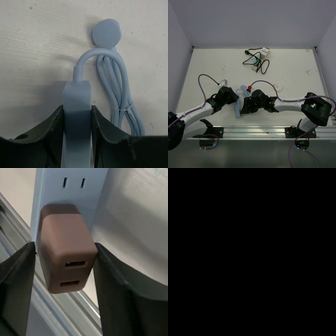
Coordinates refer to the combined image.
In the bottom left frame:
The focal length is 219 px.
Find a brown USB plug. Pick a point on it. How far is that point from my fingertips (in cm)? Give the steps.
Where the fingertips would meet: at (63, 248), depth ≈ 14.9 cm
Brown USB plug: at (65, 252), depth ≈ 11.7 cm
Forward = object depth − fingertip depth = 11.7 − 14.9 = -3.2 cm
Right of the fingertips ≈ 0.2 cm
Down from the fingertips ≈ -0.2 cm
Straight-line distance = √(forward² + right² + down²) = √((-3.2)² + 0.2² + (-0.2)²) = 3.2 cm
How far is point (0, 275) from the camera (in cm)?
8.9
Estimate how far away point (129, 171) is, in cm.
15.5
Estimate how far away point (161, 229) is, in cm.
15.0
